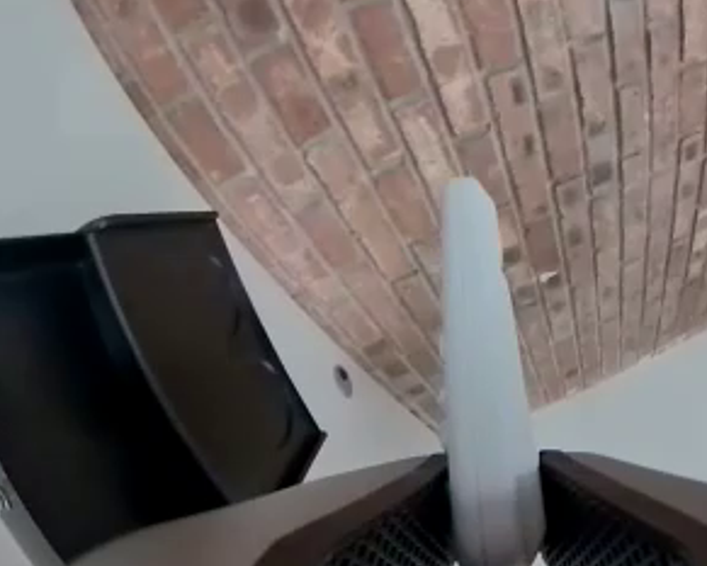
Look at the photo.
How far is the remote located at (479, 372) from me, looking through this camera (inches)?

3.7 inches

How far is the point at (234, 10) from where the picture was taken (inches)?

13.6 inches

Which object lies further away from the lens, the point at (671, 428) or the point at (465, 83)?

the point at (671, 428)

